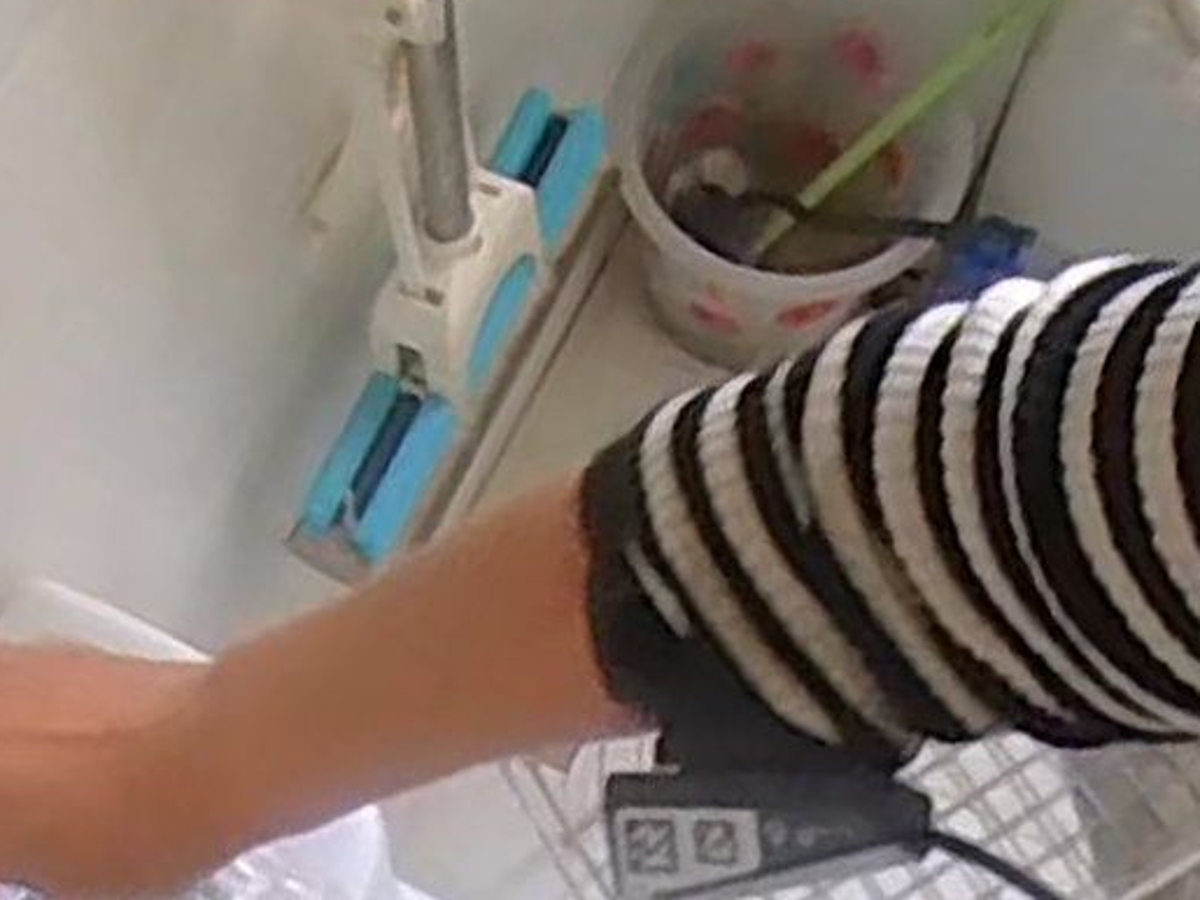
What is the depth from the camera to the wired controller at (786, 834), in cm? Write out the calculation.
Opposite edges: (604, 830), (929, 830)
Real size across the view: about 7.2 cm
Size in the image = 929 - 604 = 325 px
Focal length: about 1860 px
Depth = focal length * real size / size in the image = 1860 * 7.2 / 325 = 41.2 cm
